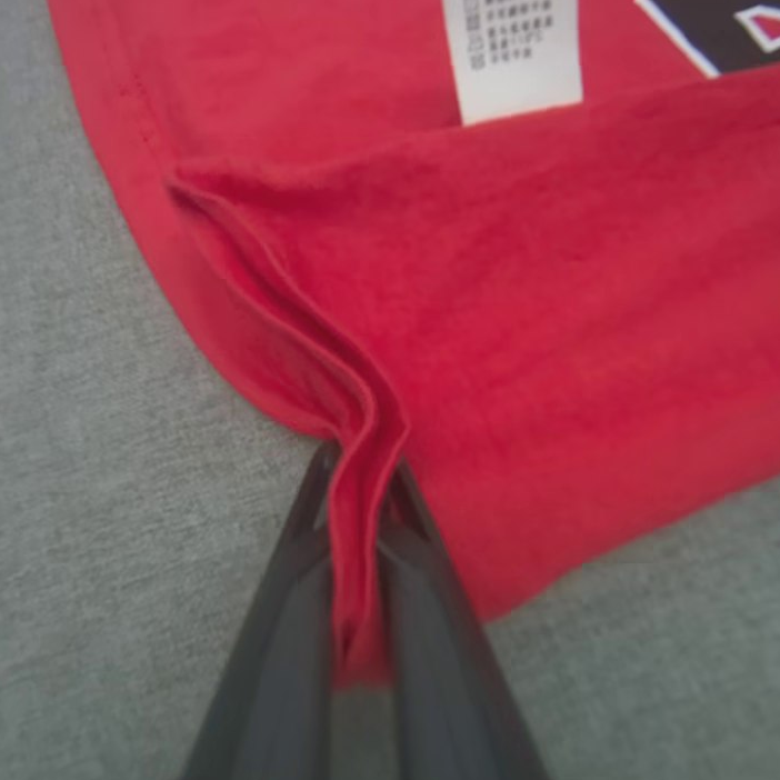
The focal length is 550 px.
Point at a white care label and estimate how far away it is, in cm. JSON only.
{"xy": [515, 51], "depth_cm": 10.2}
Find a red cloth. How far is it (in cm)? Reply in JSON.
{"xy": [613, 298], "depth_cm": 10.3}
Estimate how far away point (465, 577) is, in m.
0.091
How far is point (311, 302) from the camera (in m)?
0.101
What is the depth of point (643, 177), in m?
0.109
